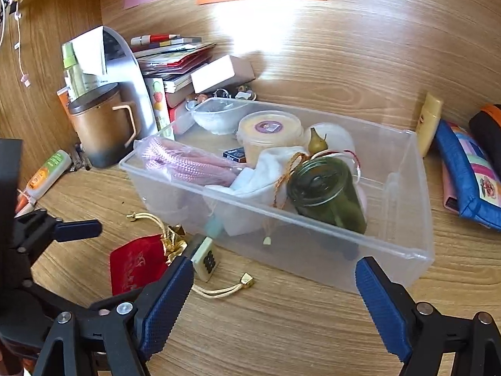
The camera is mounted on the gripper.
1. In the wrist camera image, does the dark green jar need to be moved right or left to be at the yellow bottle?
Right.
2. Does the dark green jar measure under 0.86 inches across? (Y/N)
N.
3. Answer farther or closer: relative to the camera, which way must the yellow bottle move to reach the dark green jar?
Closer.
